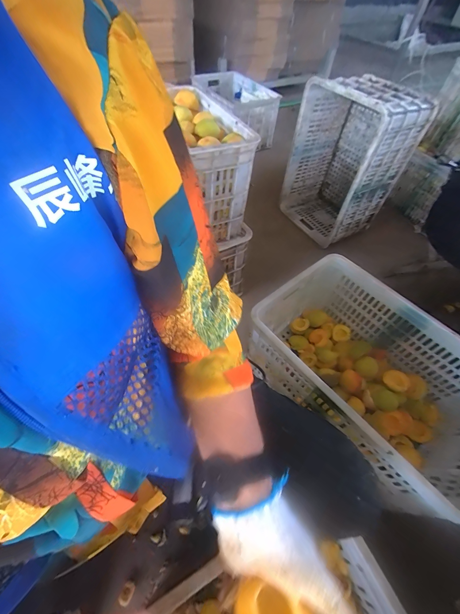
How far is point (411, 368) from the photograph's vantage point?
28.12 inches

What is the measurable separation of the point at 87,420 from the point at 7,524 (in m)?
0.070

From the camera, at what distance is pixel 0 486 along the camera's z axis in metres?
0.147

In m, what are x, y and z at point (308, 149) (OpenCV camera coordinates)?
(0.336, -0.675, 1.087)

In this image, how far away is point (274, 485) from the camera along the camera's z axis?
0.746ft

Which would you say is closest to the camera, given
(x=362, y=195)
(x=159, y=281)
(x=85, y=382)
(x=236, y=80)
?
(x=85, y=382)

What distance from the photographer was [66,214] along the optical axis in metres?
0.119

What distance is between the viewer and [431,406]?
663 millimetres

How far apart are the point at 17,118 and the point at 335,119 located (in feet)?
4.373

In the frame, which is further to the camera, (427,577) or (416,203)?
(416,203)

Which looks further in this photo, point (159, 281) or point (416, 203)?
point (416, 203)

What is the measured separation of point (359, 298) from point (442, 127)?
974mm

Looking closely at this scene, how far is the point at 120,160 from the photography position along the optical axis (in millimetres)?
127

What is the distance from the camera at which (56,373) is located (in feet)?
0.471

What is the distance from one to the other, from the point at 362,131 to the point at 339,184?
22.6cm

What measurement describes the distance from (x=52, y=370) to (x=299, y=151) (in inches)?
48.07

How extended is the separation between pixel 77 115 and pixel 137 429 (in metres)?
0.185

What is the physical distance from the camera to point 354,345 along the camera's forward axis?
822mm

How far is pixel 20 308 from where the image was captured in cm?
12.2

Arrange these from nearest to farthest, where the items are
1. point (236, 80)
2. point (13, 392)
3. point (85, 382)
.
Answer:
1. point (13, 392)
2. point (85, 382)
3. point (236, 80)

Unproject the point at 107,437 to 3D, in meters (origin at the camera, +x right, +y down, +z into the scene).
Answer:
(-0.080, 0.086, 0.166)

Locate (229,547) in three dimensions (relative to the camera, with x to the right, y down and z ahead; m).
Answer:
(0.000, 0.200, 0.211)
